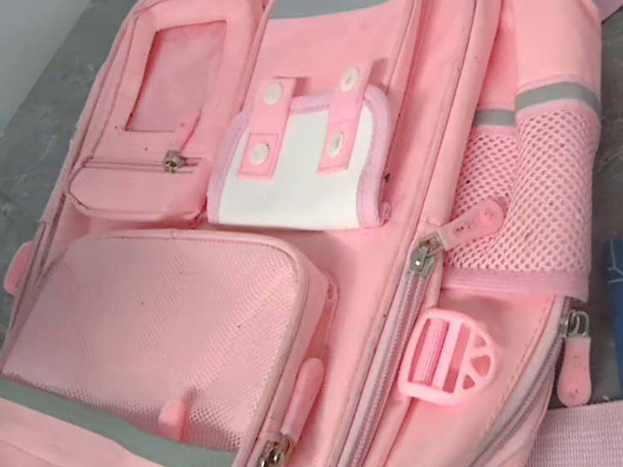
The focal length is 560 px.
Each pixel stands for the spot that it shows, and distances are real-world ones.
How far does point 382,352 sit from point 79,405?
173 mm

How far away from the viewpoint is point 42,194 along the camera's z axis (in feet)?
1.892

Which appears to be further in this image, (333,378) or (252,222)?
(252,222)

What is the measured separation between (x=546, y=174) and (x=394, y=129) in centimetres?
8.1

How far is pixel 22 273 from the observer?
416mm

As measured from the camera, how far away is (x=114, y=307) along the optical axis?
1.100 feet

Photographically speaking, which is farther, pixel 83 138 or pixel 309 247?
pixel 83 138

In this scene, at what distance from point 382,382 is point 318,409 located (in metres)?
0.029

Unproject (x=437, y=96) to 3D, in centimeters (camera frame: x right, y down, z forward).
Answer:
(6.2, -6.2, 26.5)

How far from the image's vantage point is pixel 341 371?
0.230 metres

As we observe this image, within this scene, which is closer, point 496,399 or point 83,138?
point 496,399

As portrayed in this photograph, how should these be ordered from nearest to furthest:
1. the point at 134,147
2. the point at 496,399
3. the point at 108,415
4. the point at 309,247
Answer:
the point at 496,399, the point at 309,247, the point at 108,415, the point at 134,147

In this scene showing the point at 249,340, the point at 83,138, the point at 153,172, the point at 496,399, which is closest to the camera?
the point at 496,399

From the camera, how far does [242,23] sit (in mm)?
375

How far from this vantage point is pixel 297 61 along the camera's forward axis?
1.111ft

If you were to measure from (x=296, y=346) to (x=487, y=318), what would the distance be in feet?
0.255

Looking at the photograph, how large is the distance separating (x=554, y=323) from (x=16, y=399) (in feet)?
0.946

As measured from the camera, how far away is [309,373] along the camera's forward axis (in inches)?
9.09

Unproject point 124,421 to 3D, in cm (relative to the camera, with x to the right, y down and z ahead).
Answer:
(-8.0, 8.1, 28.6)

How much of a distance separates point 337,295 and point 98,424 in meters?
0.132

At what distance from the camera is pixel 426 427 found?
207 mm

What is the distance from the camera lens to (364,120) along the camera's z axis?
26.7 cm

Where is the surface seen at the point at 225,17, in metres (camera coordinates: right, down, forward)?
(-0.051, -0.132, 0.387)
